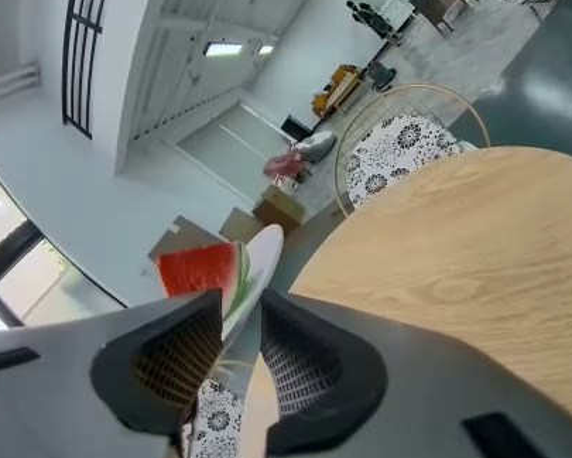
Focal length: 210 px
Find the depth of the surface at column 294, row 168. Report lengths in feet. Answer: 13.9 ft
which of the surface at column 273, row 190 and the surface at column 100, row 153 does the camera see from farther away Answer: the surface at column 273, row 190
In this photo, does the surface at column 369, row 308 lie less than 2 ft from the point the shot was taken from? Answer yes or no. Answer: yes
